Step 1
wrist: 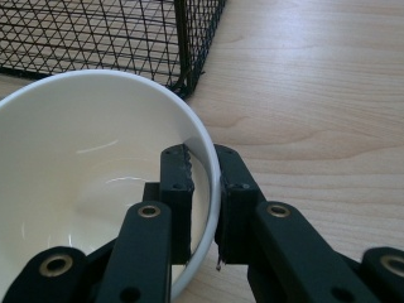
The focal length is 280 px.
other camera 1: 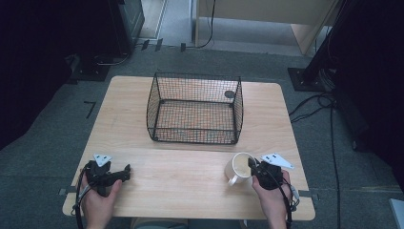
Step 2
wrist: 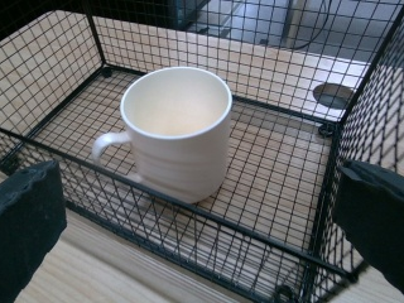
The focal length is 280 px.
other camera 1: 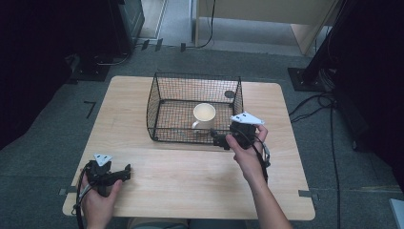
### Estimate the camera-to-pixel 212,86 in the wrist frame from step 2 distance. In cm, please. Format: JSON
{"result_cm": 22.5}

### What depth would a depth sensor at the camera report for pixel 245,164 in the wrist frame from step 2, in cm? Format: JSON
{"result_cm": 28.2}

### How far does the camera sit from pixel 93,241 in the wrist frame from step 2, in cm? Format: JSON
{"result_cm": 23.3}

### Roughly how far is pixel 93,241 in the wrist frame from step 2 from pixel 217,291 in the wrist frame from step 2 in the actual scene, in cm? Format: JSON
{"result_cm": 11.2}

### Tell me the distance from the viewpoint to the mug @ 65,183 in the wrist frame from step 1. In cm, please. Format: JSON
{"result_cm": 15.0}

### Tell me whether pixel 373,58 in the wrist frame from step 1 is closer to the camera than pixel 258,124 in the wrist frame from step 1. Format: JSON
{"result": false}

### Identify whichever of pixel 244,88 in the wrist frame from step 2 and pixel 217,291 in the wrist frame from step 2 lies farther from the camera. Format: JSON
{"result": "pixel 244,88 in the wrist frame from step 2"}

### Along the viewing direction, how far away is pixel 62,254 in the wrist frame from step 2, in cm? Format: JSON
{"result_cm": 22.6}

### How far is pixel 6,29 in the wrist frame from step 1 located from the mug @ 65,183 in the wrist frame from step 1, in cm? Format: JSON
{"result_cm": 23.7}

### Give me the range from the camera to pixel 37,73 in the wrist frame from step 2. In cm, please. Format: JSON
{"result_cm": 39.8}

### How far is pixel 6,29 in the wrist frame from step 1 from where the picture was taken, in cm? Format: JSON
{"result_cm": 27.6}

